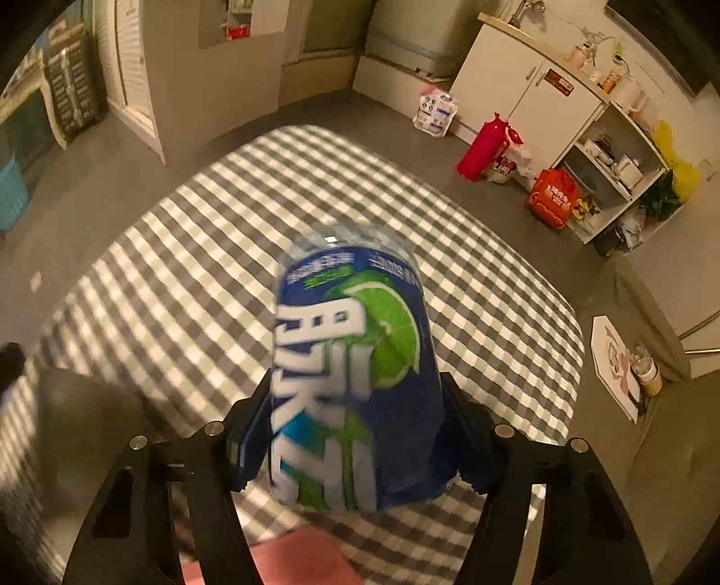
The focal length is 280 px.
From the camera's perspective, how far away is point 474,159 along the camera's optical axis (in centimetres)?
108.0

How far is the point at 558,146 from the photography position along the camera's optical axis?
3.263ft

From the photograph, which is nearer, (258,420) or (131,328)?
(258,420)

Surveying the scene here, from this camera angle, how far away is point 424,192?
23.7 centimetres

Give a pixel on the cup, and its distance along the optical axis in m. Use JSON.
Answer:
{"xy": [356, 360], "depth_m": 0.082}

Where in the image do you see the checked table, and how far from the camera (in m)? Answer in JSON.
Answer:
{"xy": [189, 252], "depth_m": 0.163}

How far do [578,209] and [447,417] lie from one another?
1.728 meters

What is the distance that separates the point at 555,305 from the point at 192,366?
0.300m

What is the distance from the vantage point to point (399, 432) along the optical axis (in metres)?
0.074

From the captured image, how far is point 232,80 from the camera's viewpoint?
755 millimetres

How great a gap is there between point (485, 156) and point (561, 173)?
18.74 inches

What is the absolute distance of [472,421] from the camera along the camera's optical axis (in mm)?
79

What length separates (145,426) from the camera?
0.371 ft

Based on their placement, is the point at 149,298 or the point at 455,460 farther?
the point at 149,298

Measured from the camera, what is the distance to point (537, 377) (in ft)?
0.599

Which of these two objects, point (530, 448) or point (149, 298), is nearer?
point (530, 448)

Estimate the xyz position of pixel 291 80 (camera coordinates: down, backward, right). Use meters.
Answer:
(-1.096, -1.019, -0.340)

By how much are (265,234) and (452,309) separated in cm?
14.2

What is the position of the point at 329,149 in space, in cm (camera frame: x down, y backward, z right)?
(-14.6, -23.6, -3.0)
